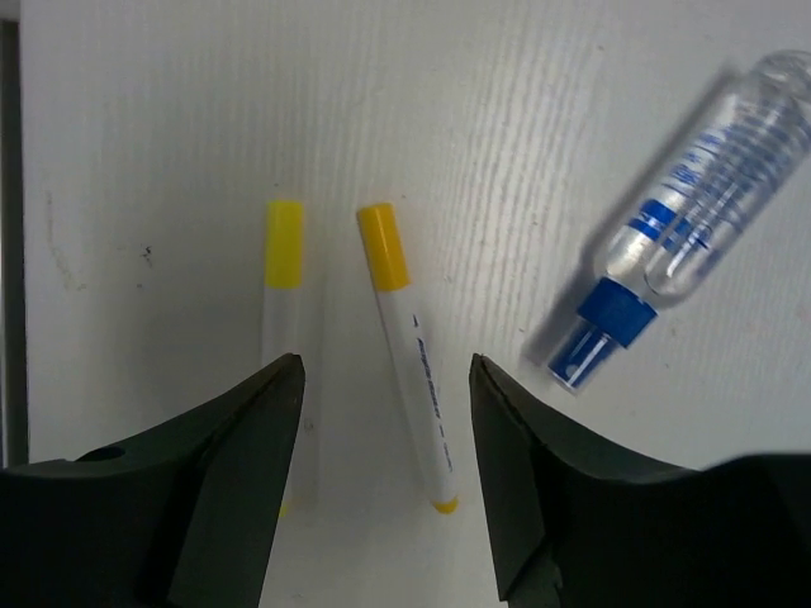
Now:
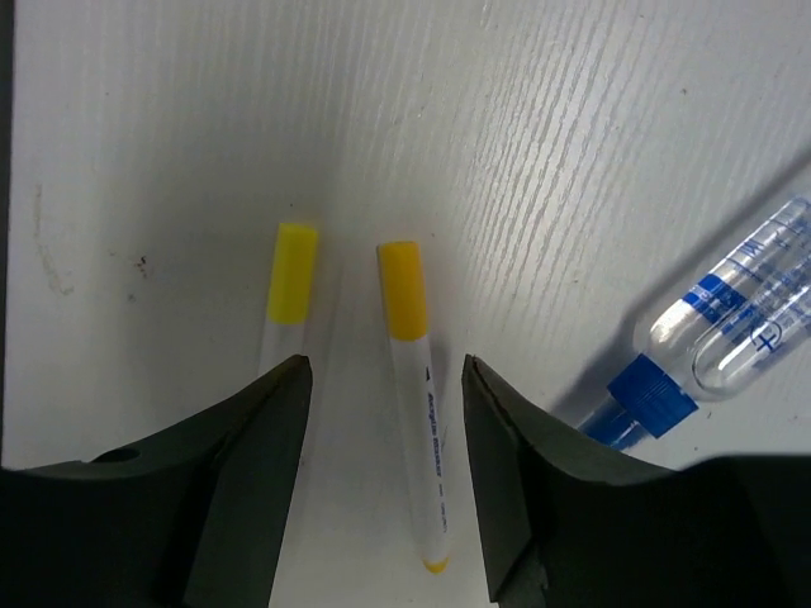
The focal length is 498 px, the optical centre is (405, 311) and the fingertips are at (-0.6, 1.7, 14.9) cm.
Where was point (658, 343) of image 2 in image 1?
[615, 266]
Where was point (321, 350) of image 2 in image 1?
[316, 310]
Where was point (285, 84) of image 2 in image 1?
[260, 79]
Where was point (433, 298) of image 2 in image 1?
[411, 252]
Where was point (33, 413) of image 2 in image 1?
[54, 407]
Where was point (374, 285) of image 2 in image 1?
[357, 245]
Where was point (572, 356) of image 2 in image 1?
[543, 289]
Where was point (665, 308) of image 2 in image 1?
[617, 235]
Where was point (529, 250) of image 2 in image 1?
[489, 200]
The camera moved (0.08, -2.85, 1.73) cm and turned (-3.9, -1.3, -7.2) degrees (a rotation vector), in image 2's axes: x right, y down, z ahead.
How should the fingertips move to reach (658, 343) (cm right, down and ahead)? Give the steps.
Same point in image 1: (615, 266)
Lens distortion: small
Corrected for the turn = (615, 266) rotated by (3.9, 1.3, 7.2) degrees = (636, 259)
Shift in y = 259 - 343 = -84 px
Pixels from centre = 259 - 311 = -52 px
Depth = (focal length × move down - pixels from centre × move ahead) / shift = (498 × (-2.85) - (-52) × 1.73) / (-84) = (-1419.3 - (-89.96)) / (-84) = -1329.34 / (-84) = 15.8 cm
Right of the camera = (x - centre x) × depth / focal length = (658 - 405) × 15.8 / 498 = 8.0 cm
Down from the camera = (y - centre y) × depth / focal length = (343 - 311) × 15.8 / 498 = 1.0 cm
Offset = (right, down, depth) - fingertips = (8.0, 1.0, 15.8) - (-0.6, 1.7, 14.9) = (8.6, -0.7, 0.9) cm
Would the fingertips close on that exact spot? no
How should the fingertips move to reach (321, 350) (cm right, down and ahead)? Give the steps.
Same point in image 1: (316, 310)
Lens distortion: small
Corrected for the turn = (316, 310) rotated by (3.9, 1.3, 7.2) degrees = (330, 266)
Shift in y = 266 - 350 = -84 px
Pixels from centre = 266 - 311 = -45 px
Depth = (focal length × move down - pixels from centre × move ahead) / shift = (498 × (-2.85) - (-45) × 1.73) / (-84) = (-1419.3 - (-77.85)) / (-84) = -1341.45 / (-84) = 16.0 cm
Right of the camera = (x - centre x) × depth / focal length = (321 - 405) × 16.0 / 498 = -2.7 cm
Down from the camera = (y - centre y) × depth / focal length = (350 - 311) × 16.0 / 498 = 1.3 cm
Offset = (right, down, depth) - fingertips = (-2.7, 1.3, 16.0) - (-0.6, 1.7, 14.9) = (-2.1, -0.4, 1.1) cm
Would the fingertips close on that exact spot? maybe
